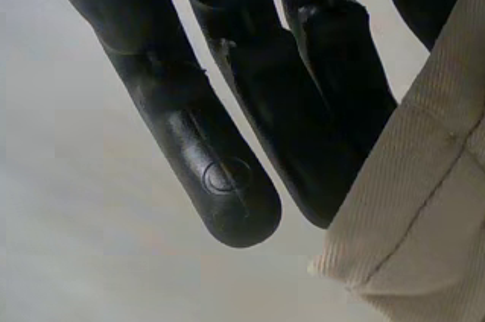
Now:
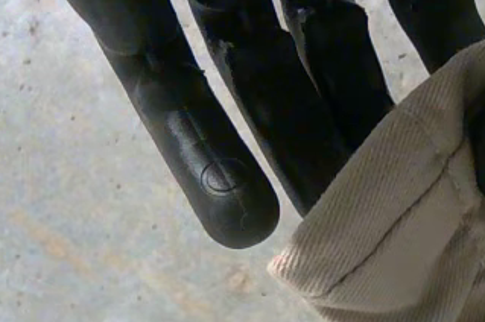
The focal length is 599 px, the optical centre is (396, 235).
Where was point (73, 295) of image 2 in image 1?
out of view
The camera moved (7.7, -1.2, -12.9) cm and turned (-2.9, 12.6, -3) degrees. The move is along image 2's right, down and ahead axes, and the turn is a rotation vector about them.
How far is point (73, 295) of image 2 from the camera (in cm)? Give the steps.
Match in image 1: out of view, so can't triangulate
Estimated depth ≈ 67.7 cm
